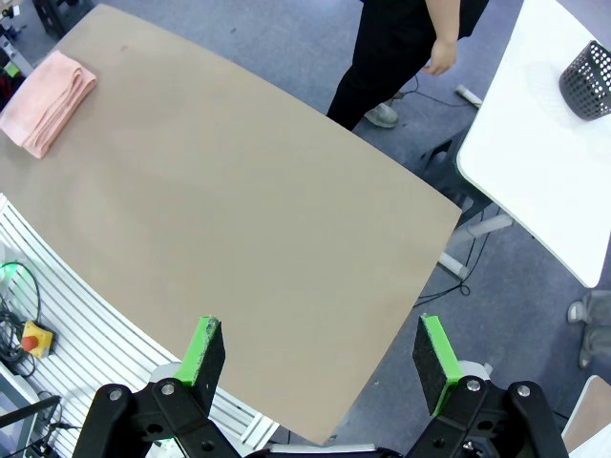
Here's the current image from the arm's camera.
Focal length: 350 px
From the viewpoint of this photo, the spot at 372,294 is 69 cm away.
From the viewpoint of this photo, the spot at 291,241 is 69 cm away.
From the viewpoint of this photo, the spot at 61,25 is 155 cm away.
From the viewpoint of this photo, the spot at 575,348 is 165 cm away.
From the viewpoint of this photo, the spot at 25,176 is 65 cm away.
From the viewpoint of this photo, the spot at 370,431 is 149 cm away.
